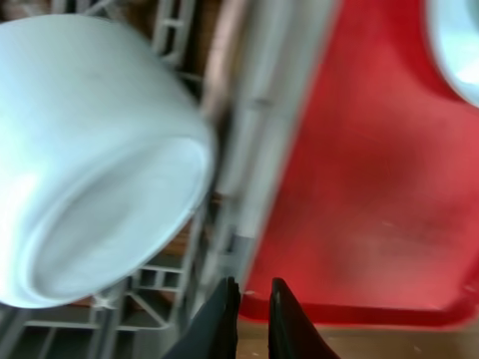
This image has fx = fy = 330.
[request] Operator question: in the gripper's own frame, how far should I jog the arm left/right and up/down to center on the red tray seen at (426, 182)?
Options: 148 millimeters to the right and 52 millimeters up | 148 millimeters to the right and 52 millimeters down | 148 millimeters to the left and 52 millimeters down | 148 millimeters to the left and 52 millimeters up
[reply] 148 millimeters to the right and 52 millimeters down
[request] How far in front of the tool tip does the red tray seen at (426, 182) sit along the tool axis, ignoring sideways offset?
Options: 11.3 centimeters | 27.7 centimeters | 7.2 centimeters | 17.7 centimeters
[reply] 17.7 centimeters
